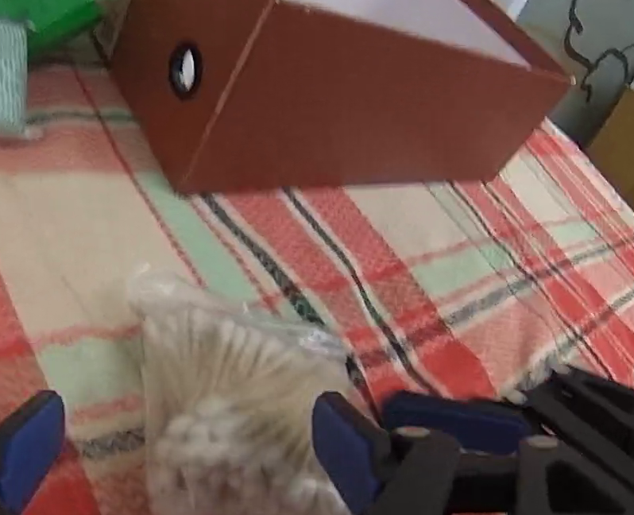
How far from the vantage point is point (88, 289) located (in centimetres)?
18.5

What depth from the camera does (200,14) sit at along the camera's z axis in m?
0.21

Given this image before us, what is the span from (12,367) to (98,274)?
0.05 meters

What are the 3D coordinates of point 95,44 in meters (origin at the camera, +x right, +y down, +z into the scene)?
(-0.113, -0.115, 0.287)

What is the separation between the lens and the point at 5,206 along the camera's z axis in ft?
0.62

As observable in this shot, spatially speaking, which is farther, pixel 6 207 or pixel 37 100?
pixel 37 100

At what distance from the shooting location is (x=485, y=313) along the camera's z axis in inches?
11.69

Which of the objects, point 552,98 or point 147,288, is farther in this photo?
point 552,98

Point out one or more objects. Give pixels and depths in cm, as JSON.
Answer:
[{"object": "cotton-swab bag", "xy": [241, 414], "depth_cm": 16.7}, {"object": "plaid tabletop", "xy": [43, 262], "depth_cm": 18.2}]

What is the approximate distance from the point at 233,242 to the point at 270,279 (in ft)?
0.07

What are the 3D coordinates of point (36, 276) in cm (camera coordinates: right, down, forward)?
(-9.0, 0.6, 17.7)

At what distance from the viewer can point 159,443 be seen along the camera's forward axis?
0.504 ft

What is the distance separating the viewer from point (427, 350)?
9.96 inches

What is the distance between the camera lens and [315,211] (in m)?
0.28

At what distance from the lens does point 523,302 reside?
32.4 centimetres

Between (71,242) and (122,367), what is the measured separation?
5.3 cm

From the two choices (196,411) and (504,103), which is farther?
(504,103)

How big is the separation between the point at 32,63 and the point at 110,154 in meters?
0.07
